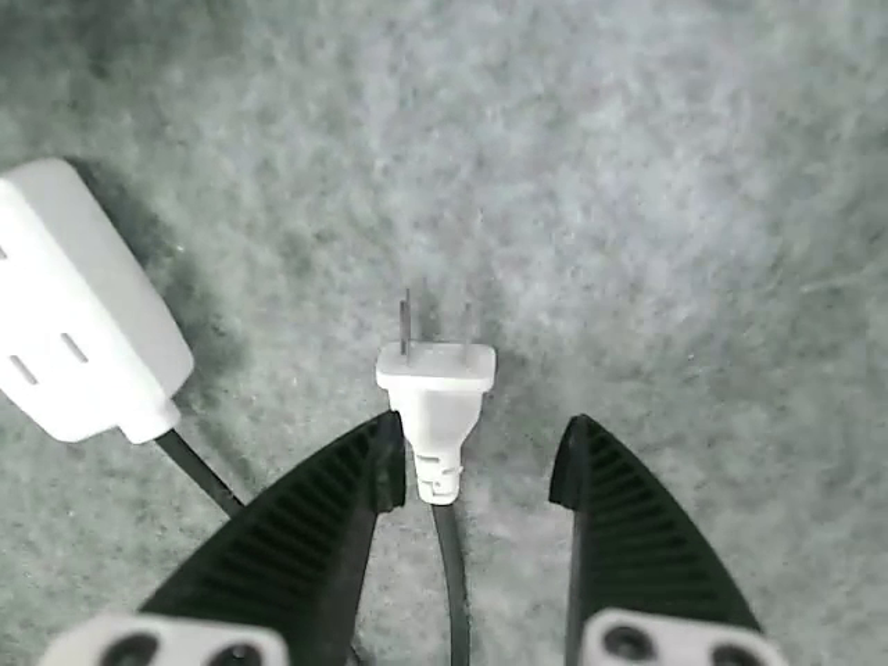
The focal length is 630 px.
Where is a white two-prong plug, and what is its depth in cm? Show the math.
Position in the image: (436, 382)
Edges: (384, 389), (478, 419)
Size in pixels = √((478 − 384)² + (419 − 389)²) = 99 px
Actual size ≈ 2.2 cm
Depth = focal length × actual size / size in pixels = 630 × 2.2 / 99 = 14.0 cm
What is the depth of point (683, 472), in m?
0.159
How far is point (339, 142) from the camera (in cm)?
12.4
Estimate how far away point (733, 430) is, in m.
0.153
